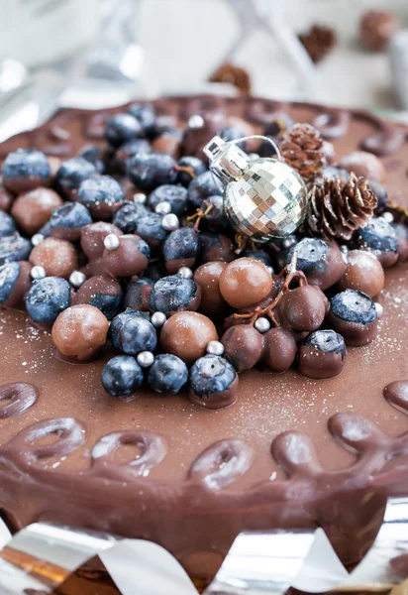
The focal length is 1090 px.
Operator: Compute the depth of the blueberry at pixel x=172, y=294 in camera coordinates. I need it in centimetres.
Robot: 30.7 cm
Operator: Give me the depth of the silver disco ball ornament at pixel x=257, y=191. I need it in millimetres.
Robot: 316 mm
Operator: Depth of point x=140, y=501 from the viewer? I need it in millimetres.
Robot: 281 mm
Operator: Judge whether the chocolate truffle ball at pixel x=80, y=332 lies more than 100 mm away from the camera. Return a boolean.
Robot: true
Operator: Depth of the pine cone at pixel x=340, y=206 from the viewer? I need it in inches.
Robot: 12.7 in
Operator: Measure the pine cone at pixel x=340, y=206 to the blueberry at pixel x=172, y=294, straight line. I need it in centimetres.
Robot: 5.8 cm
